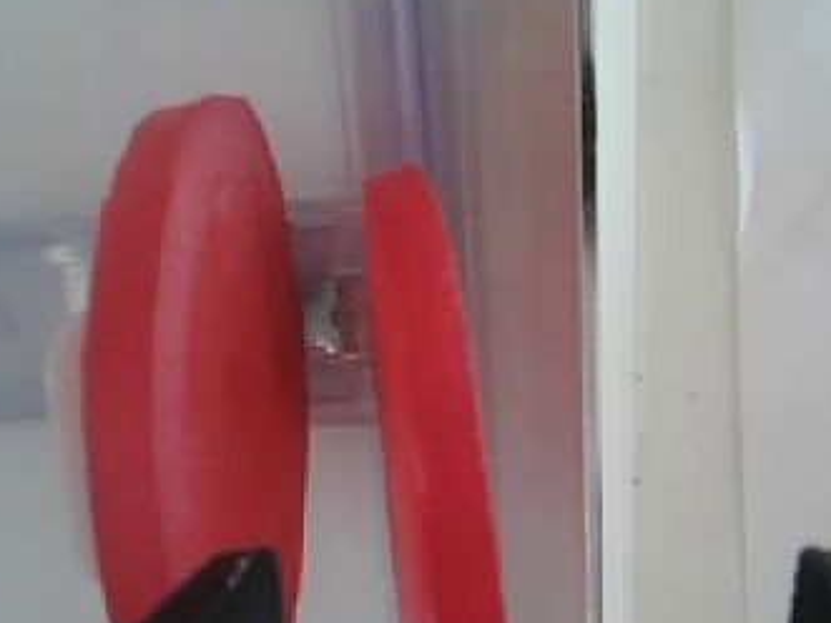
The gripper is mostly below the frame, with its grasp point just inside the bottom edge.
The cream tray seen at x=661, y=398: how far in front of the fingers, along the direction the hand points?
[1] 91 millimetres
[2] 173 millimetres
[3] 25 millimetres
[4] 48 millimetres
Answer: 1
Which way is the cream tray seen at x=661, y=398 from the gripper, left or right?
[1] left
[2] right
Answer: 2
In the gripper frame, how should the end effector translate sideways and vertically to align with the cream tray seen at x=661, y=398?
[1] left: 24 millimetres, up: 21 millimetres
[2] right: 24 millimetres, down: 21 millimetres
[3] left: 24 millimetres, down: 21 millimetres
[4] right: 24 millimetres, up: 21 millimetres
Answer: 2
